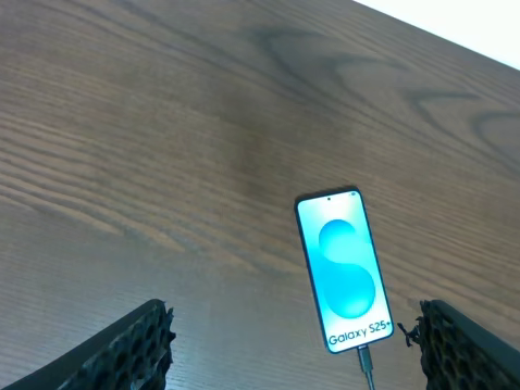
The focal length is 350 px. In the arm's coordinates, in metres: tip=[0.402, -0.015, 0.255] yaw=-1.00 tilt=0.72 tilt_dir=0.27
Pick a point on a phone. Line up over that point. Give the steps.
Phone: at (348, 287)
Spot straight below the gripper: (223, 288)
Error right in the image ≈ 0.125 m
Error up in the image ≈ 0.002 m
Image right, in the arm's axes = (cos(yaw), sin(yaw)) = (cos(-1.00), sin(-1.00)) = (0.540, -0.841)
Image up, in the arm's axes = (-sin(yaw), cos(yaw)) = (0.841, 0.540)
Move = error right × image right + error up × image up = 0.125 × (0.540, -0.841) + 0.002 × (0.841, 0.540) = (0.069, -0.104) m
Target = tip + move = (0.402, -0.015) + (0.069, -0.104) = (0.471, -0.119) m
Distance to move = √(0.069² + (-0.104)²) = 0.125 m
Lined up before moving (within 0.02 m)? 0.125 ≥ 0.02, so no
